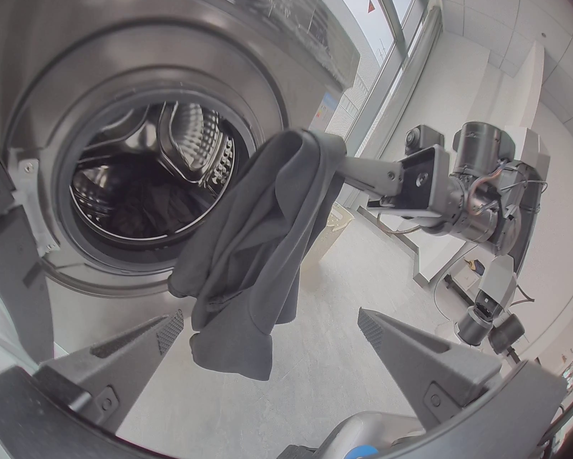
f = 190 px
Could you estimate how far the surface at column 381, row 300 is from the camera? Round it. -> The surface at column 381, row 300 sits 114 cm from the camera.
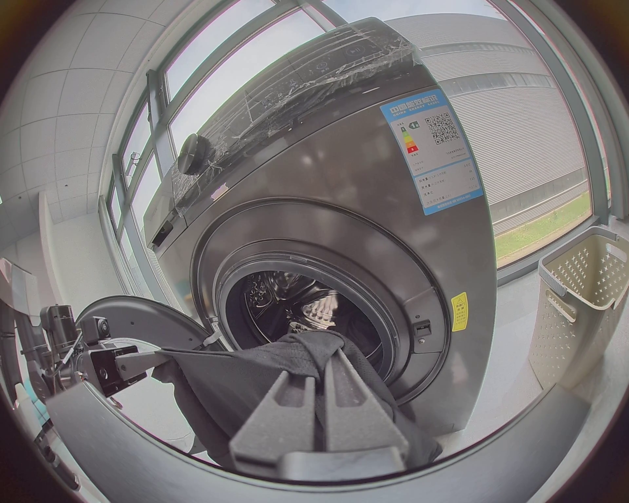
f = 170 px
Could you estimate how far the machine near column 468, row 262 is from the camera? Round it. -> The machine near column 468, row 262 sits 14 cm from the camera.
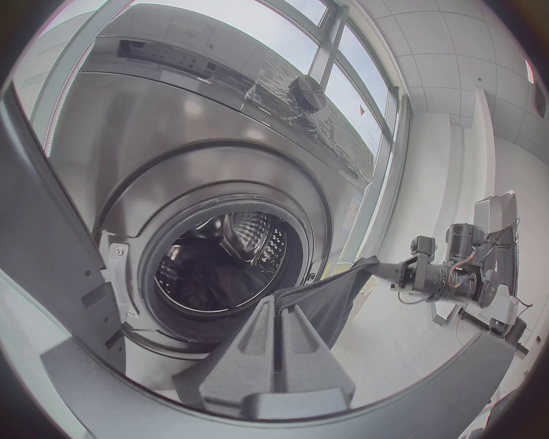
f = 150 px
Could you estimate how far the drum near column 212, row 263 is from the camera? Round it. -> The drum near column 212, row 263 sits 44 cm from the camera.
